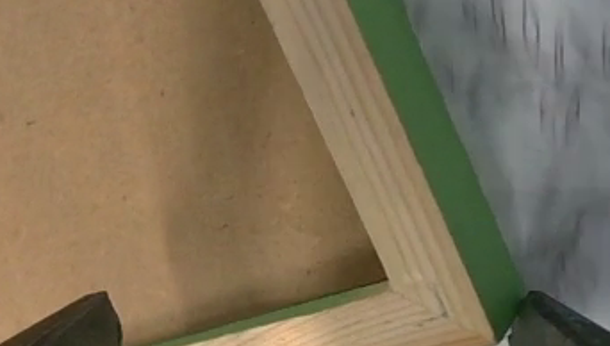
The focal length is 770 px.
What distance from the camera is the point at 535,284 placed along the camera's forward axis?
0.482 feet

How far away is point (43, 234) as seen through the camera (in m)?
0.206

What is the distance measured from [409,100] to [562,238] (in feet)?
0.125

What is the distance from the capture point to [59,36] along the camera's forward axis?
18.1cm

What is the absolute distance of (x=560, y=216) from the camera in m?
0.140

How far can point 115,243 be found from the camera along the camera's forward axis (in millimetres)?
195

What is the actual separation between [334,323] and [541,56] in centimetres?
6.8

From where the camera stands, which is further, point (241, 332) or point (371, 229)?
point (241, 332)

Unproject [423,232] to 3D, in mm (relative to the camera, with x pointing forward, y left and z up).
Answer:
(143, -22, -11)

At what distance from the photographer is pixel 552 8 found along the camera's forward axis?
13.0 centimetres

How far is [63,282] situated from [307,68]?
0.341ft

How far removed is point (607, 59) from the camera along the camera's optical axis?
0.420 ft

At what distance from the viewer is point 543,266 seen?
0.145 meters

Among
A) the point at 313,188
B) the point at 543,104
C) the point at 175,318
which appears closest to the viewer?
the point at 543,104

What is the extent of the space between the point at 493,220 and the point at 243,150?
55mm

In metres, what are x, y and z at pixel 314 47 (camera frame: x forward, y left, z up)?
(0.143, -0.002, 0.023)

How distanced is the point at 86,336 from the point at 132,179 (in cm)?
6.2

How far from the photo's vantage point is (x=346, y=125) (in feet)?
0.475

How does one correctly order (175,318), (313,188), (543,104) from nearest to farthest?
(543,104)
(313,188)
(175,318)

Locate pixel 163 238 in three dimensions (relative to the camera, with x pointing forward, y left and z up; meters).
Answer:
(0.187, 0.034, -0.016)

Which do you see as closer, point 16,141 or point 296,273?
point 296,273

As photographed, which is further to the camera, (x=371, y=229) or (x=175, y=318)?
(x=175, y=318)

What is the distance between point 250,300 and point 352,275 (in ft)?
0.094
